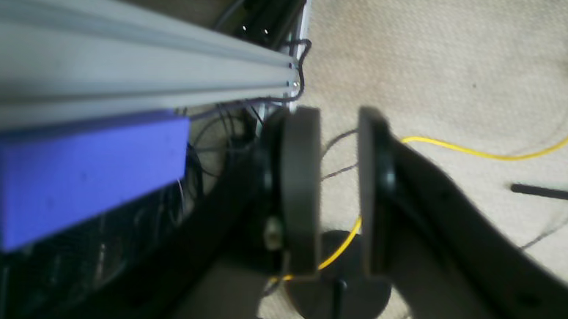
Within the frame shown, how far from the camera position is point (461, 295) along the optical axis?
0.062m

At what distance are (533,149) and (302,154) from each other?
760mm

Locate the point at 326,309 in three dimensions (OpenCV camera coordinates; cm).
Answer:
(8.7, 30.1, 80.3)

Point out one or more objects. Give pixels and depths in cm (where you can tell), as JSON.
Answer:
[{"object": "yellow cable", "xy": [523, 156]}, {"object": "purple box", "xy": [28, 178], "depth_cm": 15.4}]

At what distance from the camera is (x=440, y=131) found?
0.718 meters

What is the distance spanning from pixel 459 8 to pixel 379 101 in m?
0.213

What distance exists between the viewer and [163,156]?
0.778 ft

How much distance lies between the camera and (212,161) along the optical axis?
0.806 metres

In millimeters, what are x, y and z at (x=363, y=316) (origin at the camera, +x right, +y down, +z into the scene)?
(161, 318, 799)

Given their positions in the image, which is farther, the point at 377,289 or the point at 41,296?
the point at 377,289

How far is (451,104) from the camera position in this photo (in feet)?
2.314

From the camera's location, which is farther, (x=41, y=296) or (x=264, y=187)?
(x=41, y=296)

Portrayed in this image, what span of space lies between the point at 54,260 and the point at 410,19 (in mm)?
635

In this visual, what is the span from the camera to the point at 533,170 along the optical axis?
70.4 centimetres

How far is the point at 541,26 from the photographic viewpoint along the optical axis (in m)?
0.652

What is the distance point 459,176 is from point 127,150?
667 mm

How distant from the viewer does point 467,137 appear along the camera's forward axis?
712 millimetres

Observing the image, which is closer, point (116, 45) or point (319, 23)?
point (116, 45)
